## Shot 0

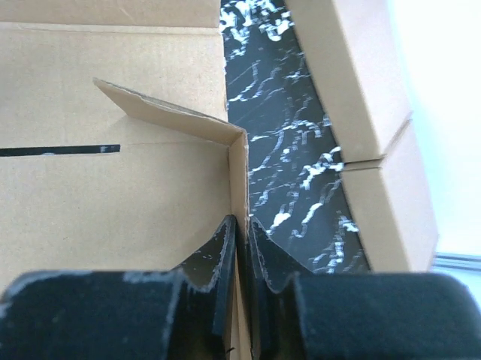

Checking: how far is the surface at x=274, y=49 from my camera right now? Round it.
37 cm.
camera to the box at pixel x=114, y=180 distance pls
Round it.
16 cm.
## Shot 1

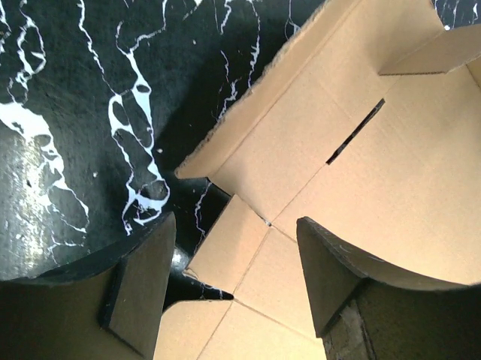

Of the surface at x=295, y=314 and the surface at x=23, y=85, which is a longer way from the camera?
The surface at x=295, y=314.
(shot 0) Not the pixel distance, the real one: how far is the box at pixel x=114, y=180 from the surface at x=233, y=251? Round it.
10 cm.
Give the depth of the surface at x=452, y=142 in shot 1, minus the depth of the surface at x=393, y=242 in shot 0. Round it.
-23 cm.
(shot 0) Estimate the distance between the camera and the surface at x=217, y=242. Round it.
10 cm.
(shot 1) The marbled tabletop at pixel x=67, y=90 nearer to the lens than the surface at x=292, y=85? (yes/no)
Yes.
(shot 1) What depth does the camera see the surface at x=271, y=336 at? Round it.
23 cm.
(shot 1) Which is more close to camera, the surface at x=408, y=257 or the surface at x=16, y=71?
The surface at x=16, y=71.
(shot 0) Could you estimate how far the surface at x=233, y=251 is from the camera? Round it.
10 cm.
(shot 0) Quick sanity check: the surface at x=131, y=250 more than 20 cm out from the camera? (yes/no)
No.
